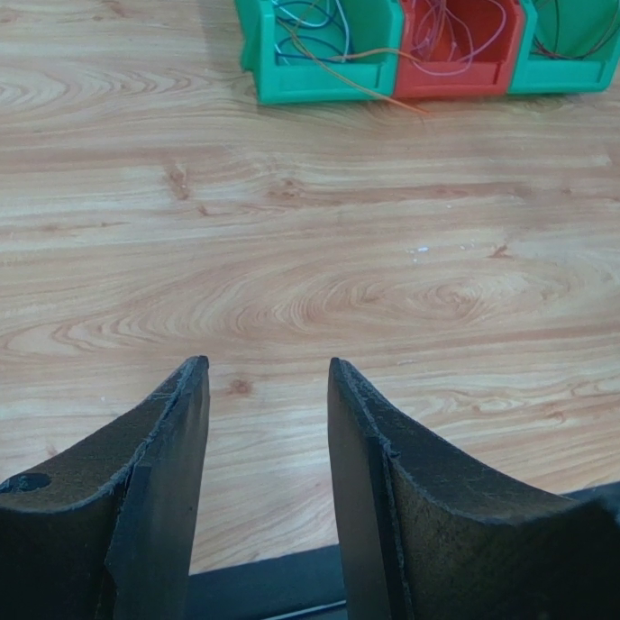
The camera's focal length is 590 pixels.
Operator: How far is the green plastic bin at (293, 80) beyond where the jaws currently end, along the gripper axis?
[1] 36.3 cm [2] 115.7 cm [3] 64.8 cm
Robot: [1] 36.3 cm
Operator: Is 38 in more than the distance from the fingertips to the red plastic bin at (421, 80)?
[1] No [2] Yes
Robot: [2] Yes
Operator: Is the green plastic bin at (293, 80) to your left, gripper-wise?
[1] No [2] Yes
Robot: [1] No
